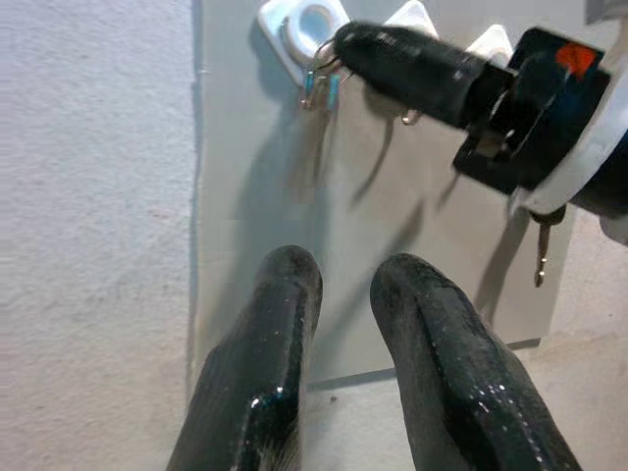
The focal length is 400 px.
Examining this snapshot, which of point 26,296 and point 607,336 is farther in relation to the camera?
point 607,336

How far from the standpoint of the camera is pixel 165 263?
0.656ft

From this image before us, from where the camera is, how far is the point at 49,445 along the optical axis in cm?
19.8

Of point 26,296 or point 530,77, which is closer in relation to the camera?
point 530,77

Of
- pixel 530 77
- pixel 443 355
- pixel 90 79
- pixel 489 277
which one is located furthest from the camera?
pixel 489 277

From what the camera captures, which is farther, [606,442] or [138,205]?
[606,442]

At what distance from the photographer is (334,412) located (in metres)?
0.27

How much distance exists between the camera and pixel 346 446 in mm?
285

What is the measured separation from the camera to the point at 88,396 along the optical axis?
20.0 centimetres

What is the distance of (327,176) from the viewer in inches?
8.82

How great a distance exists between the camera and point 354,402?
27.8 cm

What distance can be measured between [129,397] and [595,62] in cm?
24.9

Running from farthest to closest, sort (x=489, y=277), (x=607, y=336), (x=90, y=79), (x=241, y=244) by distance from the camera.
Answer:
(x=607, y=336) > (x=489, y=277) > (x=241, y=244) > (x=90, y=79)

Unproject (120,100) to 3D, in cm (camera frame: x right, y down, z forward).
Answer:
(-8.7, -6.0, 17.6)

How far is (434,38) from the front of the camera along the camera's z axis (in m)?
0.16

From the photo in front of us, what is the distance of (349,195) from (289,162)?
4.2 cm

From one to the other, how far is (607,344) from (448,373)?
1.530ft

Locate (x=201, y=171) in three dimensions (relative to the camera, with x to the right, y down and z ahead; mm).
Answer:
(-57, -32, 196)

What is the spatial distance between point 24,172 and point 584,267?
0.42m

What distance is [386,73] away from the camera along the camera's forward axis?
0.533 feet

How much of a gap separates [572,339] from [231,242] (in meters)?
0.35

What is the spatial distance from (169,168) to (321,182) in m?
0.08

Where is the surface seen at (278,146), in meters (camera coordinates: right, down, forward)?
(-0.021, -0.046, 0.208)
